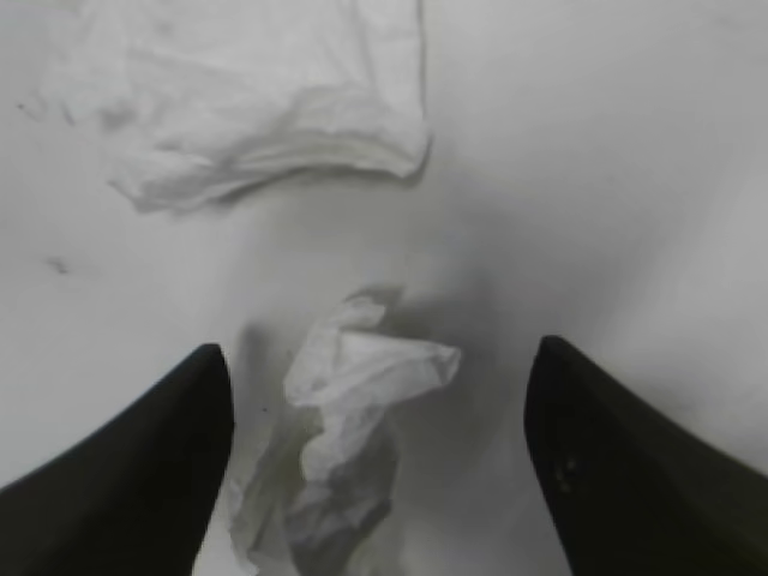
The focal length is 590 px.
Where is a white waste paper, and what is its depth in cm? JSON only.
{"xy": [220, 96], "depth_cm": 10.3}
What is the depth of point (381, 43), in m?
0.109
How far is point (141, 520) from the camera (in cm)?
7.9
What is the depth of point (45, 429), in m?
0.148
